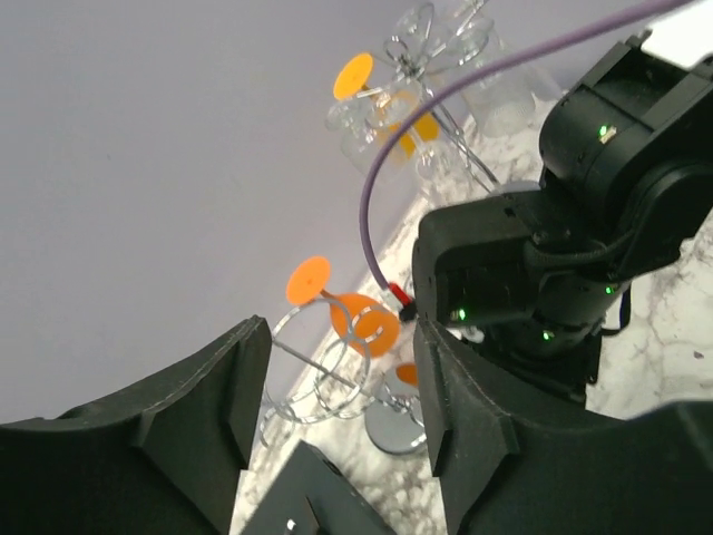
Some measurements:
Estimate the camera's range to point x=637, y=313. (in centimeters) Looks like 53.7 cm.
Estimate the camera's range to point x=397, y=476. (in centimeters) Looks like 62.2 cm.
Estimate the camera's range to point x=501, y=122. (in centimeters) Looks like 50.8 cm.
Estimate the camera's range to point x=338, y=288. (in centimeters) Looks like 89.6 cm.
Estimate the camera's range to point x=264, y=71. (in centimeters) Looks like 71.7 cm.
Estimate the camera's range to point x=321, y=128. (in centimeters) Looks like 80.0 cm.
